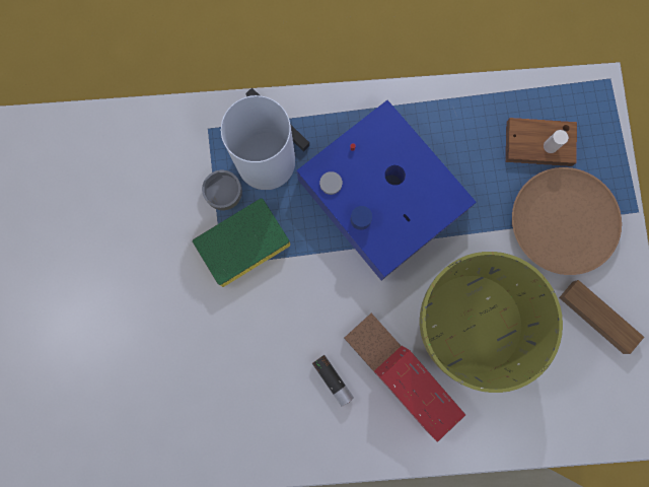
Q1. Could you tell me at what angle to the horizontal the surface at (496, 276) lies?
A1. around 78°

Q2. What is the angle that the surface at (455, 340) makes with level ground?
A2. around 0°

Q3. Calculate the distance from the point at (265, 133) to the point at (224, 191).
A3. around 102 mm

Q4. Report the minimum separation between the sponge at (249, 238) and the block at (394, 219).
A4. around 58 mm

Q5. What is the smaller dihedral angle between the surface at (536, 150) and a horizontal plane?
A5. around 0°

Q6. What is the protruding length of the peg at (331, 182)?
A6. around 7 mm

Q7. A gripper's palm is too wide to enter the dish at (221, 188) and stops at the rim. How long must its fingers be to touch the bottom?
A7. around 16 mm

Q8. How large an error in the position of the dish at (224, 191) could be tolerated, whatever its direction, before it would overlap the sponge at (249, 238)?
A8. around 17 mm

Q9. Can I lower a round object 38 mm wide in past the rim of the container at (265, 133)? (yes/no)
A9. yes

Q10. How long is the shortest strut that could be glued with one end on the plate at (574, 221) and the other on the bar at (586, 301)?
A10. around 7 mm

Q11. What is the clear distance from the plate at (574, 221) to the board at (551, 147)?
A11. around 8 mm

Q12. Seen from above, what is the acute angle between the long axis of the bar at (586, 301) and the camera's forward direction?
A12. around 47°

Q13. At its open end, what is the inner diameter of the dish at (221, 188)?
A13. around 48 mm

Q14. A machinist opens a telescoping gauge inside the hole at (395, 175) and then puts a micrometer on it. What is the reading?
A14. around 28 mm

